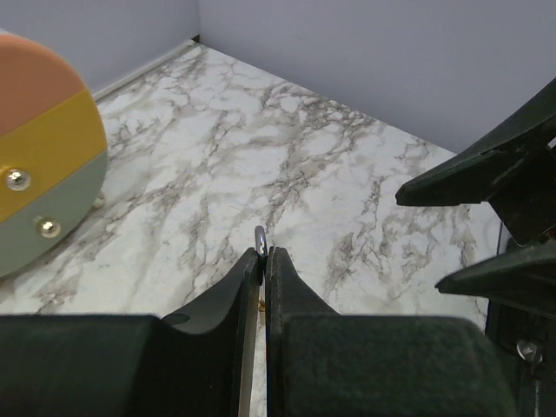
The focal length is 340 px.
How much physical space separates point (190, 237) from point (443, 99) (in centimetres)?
53.2

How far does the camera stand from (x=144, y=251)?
0.440 metres

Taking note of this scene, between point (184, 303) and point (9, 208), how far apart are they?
0.666ft

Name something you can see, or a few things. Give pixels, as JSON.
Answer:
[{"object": "shackle", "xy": [260, 241]}]

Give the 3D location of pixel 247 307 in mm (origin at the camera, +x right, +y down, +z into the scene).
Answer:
(-8, 23, 82)

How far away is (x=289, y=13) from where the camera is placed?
682 mm

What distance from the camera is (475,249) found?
51.6 centimetres

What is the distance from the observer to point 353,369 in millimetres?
31

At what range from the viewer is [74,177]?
1.267ft

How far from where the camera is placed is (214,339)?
43 mm

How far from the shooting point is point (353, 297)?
440 millimetres

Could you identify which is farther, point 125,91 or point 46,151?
point 125,91

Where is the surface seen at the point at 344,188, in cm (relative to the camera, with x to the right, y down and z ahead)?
(10.3, -4.0, 55.7)

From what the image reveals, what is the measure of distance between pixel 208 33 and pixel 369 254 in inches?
25.91

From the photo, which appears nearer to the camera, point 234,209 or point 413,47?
point 234,209

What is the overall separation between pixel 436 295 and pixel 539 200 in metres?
0.288

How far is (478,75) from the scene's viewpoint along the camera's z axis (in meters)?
0.590

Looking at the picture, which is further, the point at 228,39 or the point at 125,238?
the point at 228,39
